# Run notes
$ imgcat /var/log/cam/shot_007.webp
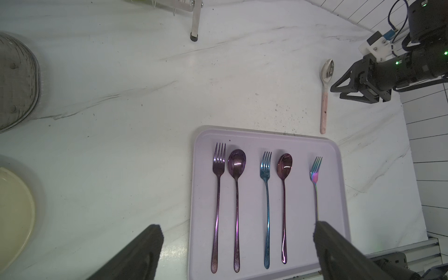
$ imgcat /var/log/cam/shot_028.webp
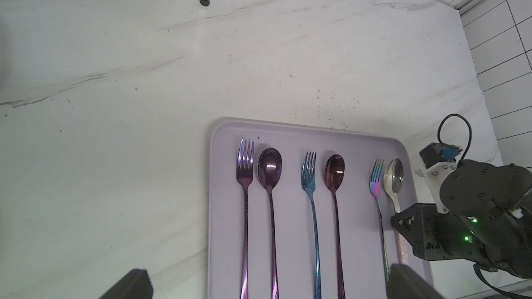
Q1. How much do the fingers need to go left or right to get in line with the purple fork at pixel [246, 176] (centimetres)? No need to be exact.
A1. 1 centimeter to the left.

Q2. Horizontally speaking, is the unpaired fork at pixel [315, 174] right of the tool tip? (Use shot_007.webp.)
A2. Yes.

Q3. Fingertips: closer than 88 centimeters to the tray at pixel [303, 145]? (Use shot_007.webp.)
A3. Yes.

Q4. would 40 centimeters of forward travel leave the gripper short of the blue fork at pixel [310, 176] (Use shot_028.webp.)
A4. No.

